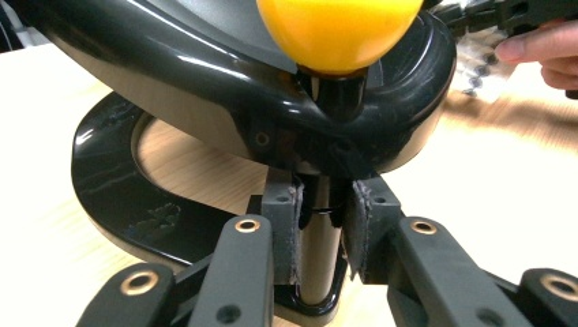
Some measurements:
Of the yellow ball knob @ (338, 32) and the dark cylindrical post @ (318, 262), the camera is farther from the dark cylindrical post.
In camera coordinates, the spot at pixel (277, 134) has a depth of 7.5 centimetres.
Of the two, the spot at pixel (38, 294) and the spot at pixel (141, 173), the farther is the spot at pixel (141, 173).
Of the spot at pixel (431, 299) and the spot at pixel (475, 156), the one in front from the camera's view is the spot at pixel (431, 299).
Seen from the camera, the spot at pixel (571, 198) lies at a depth of 19.1 centimetres.
